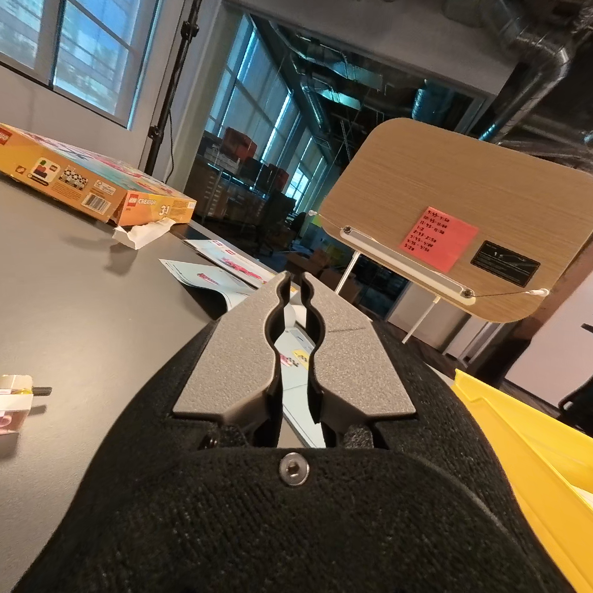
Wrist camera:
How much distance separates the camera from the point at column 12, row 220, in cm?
27.8 cm
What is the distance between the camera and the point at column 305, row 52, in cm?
325.4 cm
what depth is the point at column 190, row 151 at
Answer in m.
3.225 m
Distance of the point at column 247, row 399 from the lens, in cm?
6.7 cm
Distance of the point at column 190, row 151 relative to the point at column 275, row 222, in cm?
144.6 cm
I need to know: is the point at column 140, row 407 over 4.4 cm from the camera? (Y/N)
Y
